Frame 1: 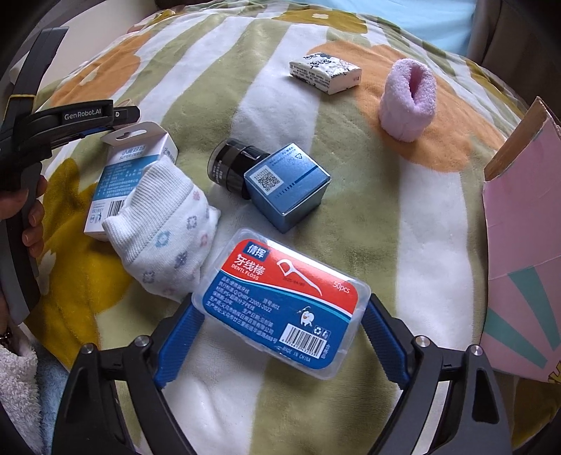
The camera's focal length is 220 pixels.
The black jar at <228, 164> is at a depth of 12.6 centimetres.
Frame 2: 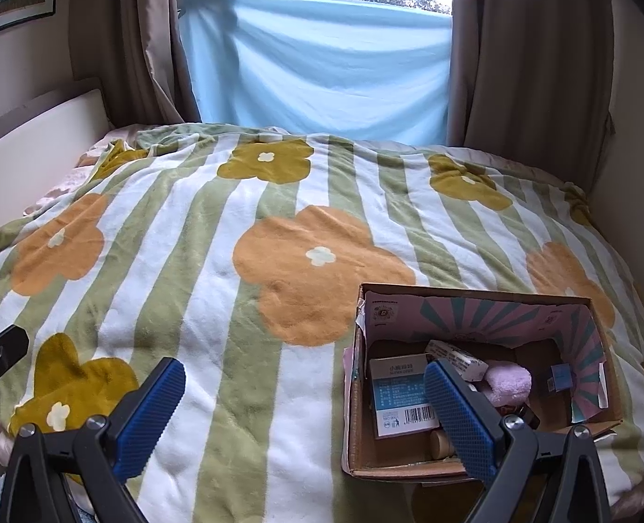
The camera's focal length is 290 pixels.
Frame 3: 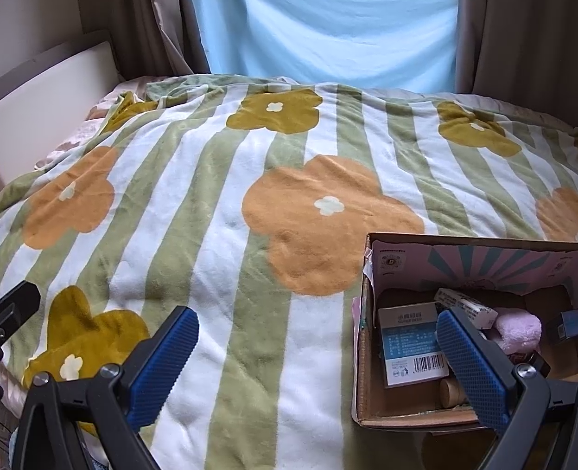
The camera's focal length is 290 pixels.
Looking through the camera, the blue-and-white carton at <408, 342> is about 25.7 centimetres away.
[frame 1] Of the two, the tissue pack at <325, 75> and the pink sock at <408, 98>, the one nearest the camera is the pink sock.
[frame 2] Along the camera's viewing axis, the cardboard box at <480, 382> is 26.1 centimetres out.
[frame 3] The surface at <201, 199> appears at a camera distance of 47.4 centimetres.
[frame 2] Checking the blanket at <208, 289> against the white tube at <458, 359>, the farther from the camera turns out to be the blanket.
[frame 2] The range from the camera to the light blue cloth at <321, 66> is 93.7 centimetres.
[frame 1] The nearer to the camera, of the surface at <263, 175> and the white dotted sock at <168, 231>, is the white dotted sock at <168, 231>.
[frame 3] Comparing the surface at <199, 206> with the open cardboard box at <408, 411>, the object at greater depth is the surface at <199, 206>.
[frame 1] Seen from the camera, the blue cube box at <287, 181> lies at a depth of 11.5 centimetres.
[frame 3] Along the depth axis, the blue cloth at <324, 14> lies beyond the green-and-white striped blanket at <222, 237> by 43.6 centimetres.
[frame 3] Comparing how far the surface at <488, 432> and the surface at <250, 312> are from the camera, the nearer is the surface at <488, 432>.
